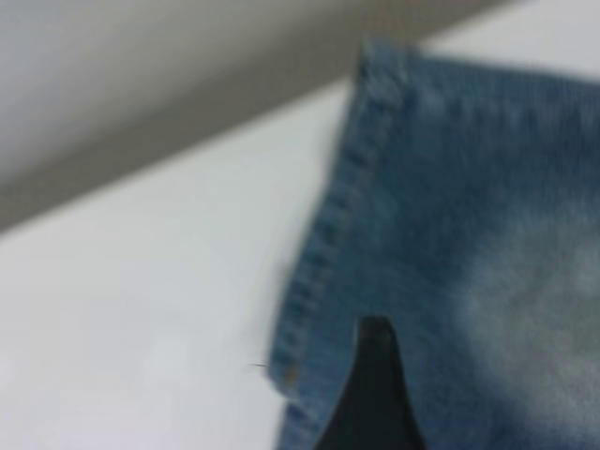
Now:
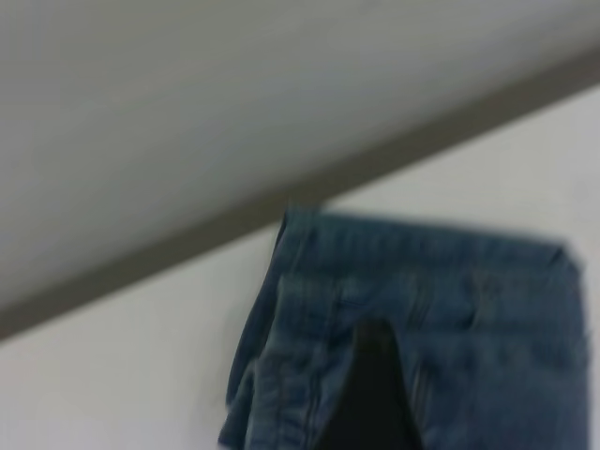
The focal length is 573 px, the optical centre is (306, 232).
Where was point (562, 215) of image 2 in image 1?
out of view
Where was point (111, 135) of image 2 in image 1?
out of view
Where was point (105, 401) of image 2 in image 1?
[116, 312]
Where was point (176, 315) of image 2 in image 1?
[213, 198]
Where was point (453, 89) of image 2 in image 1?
out of view
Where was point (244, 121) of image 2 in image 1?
out of view
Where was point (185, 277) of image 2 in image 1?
[226, 139]
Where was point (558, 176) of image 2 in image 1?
out of view
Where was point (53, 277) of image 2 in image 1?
[43, 129]
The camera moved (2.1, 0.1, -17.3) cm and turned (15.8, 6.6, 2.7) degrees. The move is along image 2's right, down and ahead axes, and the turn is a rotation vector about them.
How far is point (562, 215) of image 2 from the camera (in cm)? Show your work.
In image 1: out of view, so can't triangulate
Depth by eye ≈ 48.5 cm
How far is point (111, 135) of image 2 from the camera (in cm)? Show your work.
In image 1: out of view, so can't triangulate
Depth by eye ≈ 39.2 cm
